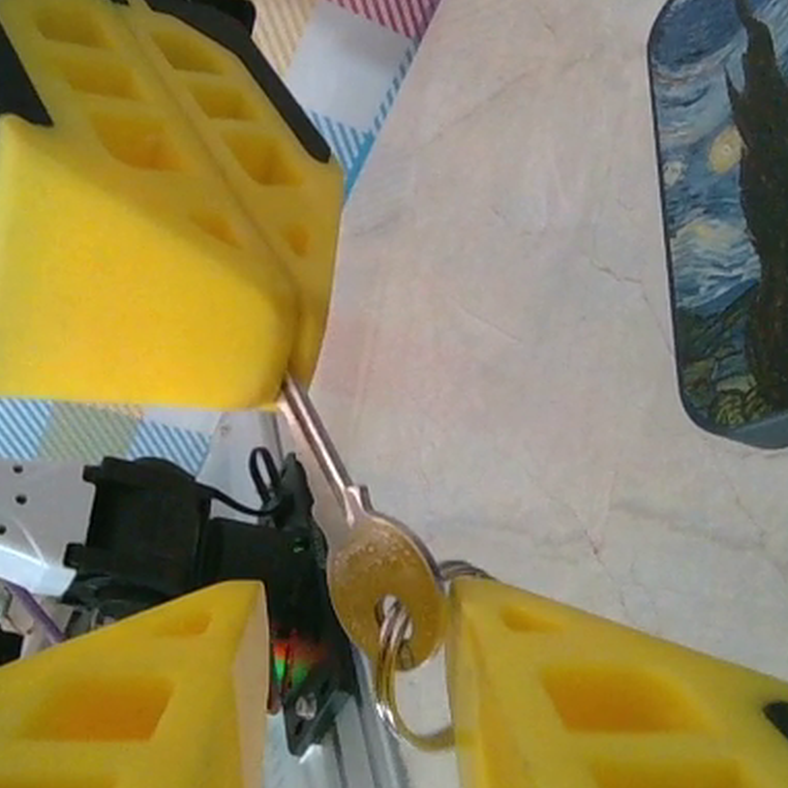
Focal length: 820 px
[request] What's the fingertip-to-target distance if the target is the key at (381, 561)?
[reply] Around 1.1 cm.
